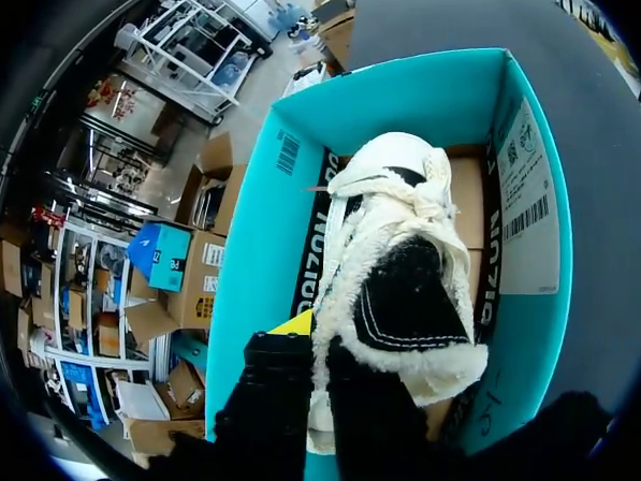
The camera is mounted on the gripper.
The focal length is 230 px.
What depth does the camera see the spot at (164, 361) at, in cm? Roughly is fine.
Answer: 144
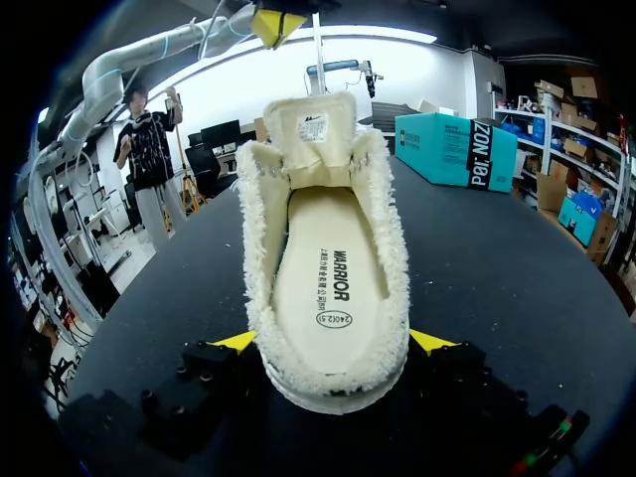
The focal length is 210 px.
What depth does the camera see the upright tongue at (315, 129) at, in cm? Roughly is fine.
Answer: 14
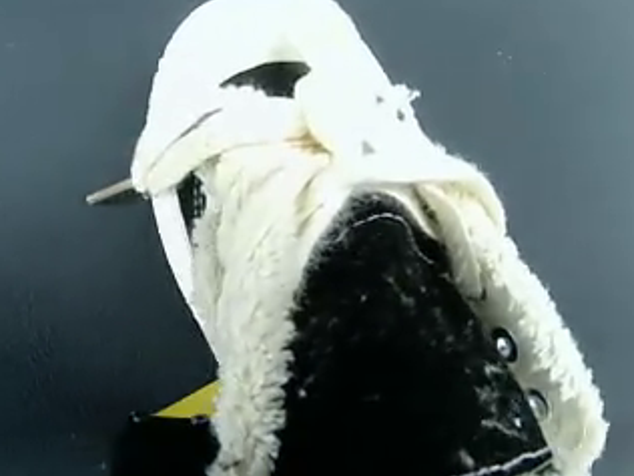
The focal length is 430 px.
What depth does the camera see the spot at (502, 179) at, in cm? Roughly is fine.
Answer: 20
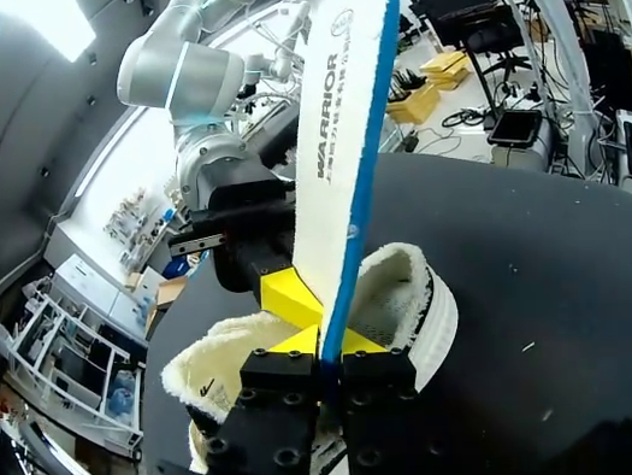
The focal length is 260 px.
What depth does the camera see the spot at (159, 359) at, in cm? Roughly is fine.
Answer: 45
